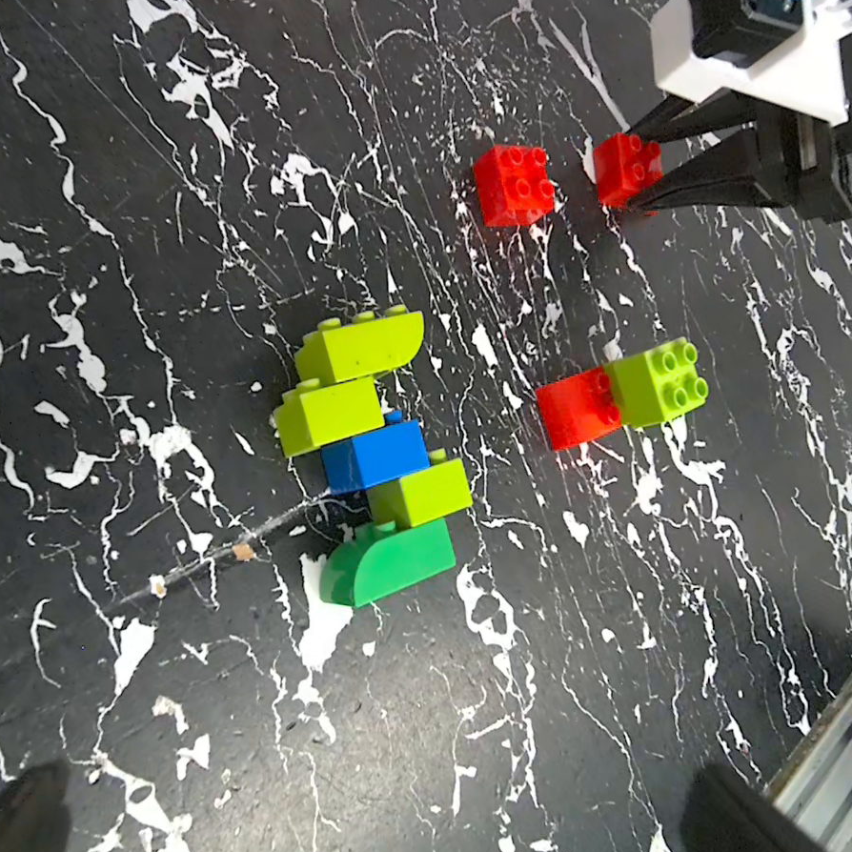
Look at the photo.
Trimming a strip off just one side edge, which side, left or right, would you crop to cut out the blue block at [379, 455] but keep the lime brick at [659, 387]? Left.
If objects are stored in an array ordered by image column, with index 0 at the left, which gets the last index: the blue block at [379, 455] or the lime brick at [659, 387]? The lime brick.
